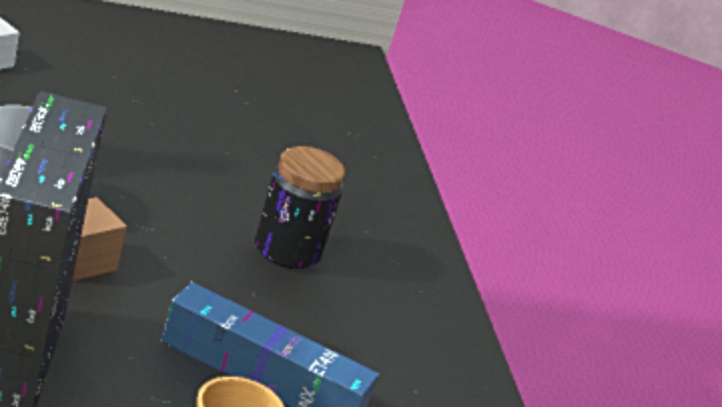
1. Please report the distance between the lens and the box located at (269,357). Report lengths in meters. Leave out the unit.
1.22
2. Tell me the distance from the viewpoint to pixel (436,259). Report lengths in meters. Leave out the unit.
1.51
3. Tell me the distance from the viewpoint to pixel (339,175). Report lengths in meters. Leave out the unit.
1.39
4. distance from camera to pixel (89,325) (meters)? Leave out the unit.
1.25
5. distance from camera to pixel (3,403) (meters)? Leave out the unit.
1.09
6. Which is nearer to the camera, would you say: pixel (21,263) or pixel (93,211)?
pixel (21,263)
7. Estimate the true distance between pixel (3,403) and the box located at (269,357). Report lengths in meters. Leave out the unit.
0.24
